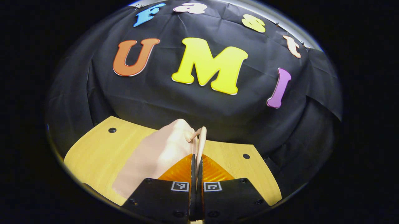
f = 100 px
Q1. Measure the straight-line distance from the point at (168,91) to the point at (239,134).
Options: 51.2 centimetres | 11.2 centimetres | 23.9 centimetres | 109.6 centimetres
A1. 51.2 centimetres

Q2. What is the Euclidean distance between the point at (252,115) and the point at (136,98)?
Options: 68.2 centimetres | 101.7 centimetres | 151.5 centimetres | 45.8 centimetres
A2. 68.2 centimetres

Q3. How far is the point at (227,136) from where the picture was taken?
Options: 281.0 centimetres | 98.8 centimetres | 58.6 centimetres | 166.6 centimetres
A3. 58.6 centimetres

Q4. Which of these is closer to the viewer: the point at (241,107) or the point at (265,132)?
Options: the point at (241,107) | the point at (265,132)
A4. the point at (241,107)

